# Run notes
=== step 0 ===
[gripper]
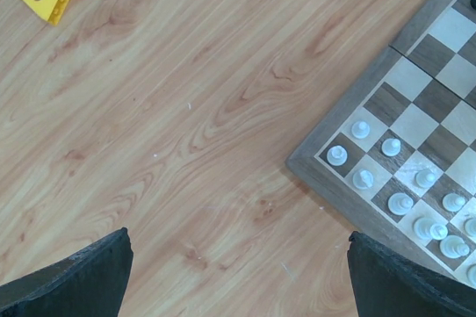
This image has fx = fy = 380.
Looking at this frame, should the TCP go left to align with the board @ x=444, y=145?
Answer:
no
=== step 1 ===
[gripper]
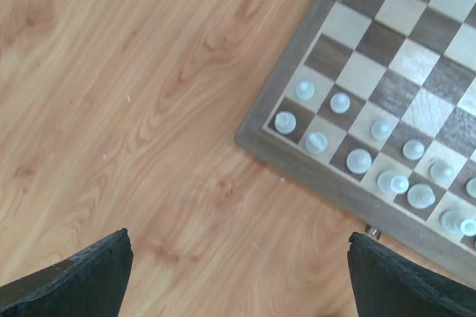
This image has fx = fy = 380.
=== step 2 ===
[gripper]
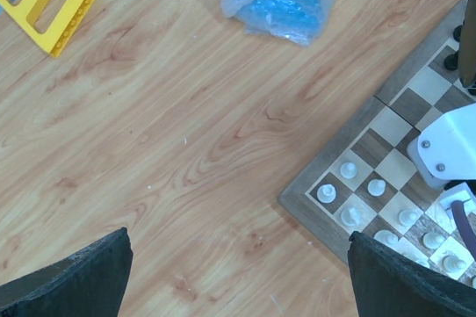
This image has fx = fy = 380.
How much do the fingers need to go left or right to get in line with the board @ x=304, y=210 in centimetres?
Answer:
6.1 right
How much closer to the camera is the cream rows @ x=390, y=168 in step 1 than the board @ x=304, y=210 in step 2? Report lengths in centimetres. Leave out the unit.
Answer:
6.0
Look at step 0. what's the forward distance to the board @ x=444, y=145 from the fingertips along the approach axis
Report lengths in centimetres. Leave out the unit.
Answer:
16.1
